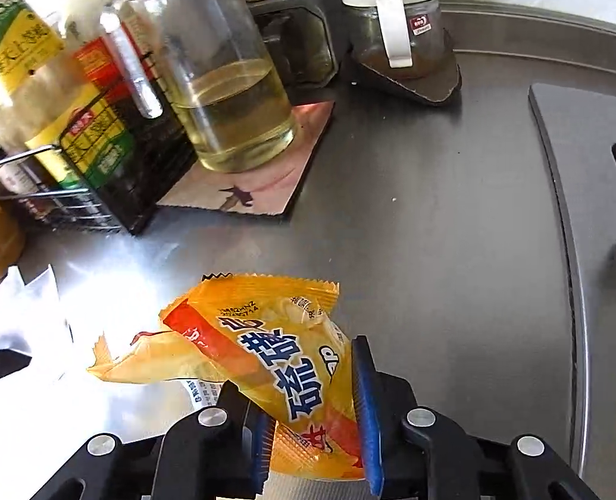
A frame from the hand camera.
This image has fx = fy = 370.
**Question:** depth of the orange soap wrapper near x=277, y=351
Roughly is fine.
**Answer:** 10 centimeters

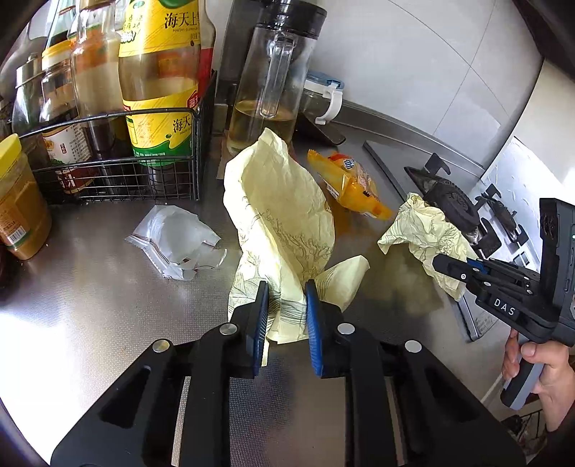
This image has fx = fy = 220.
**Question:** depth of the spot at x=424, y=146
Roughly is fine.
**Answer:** 52 centimeters

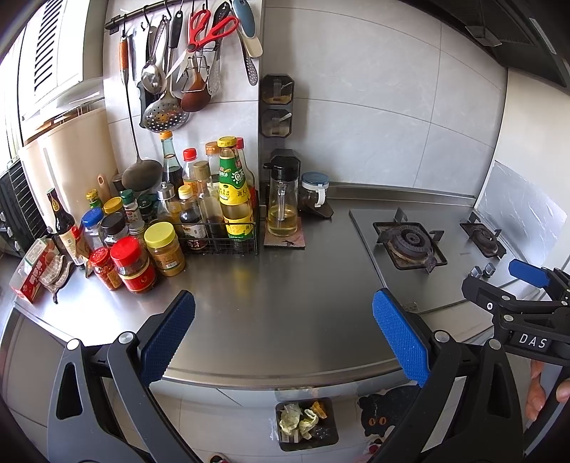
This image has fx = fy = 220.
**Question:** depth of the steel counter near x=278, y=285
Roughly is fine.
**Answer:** 45 centimeters

